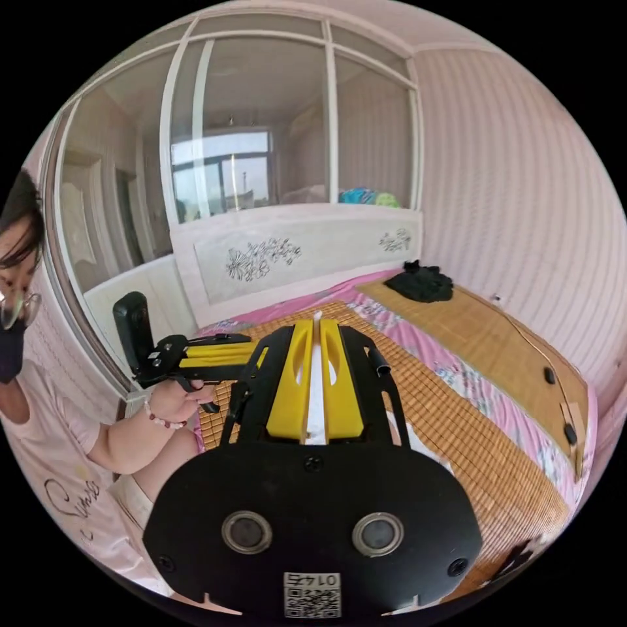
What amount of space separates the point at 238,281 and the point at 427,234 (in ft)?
5.481

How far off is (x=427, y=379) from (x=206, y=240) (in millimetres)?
1155

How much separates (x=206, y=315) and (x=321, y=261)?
0.749 metres

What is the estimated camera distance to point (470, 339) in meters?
0.785

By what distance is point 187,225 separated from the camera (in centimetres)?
67.1

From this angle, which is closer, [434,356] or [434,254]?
[434,356]

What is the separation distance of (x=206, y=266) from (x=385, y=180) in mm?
1806

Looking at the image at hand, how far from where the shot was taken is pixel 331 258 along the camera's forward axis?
44.46 inches

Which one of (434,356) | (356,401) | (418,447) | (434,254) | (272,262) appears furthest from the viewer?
(434,254)

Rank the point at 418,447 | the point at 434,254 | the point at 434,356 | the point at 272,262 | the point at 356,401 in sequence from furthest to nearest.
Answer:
the point at 434,254
the point at 272,262
the point at 434,356
the point at 418,447
the point at 356,401

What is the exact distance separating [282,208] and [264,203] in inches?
6.84

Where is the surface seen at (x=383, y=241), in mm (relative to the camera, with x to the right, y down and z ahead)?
(521, -601, 1278)

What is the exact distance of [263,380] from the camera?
0.249 feet

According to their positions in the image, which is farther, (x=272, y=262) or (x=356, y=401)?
(x=272, y=262)

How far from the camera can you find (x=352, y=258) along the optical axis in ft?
3.961

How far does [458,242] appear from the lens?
121.0 centimetres

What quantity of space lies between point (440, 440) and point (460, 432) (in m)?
0.090

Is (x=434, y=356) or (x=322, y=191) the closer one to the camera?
(x=434, y=356)

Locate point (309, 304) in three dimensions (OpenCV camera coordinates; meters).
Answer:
(-0.035, -0.093, 1.079)

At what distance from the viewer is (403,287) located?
1196mm

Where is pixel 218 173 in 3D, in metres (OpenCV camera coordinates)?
(-0.508, -0.767, 0.700)

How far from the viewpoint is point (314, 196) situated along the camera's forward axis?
102.9 centimetres

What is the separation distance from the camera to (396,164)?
127.3cm
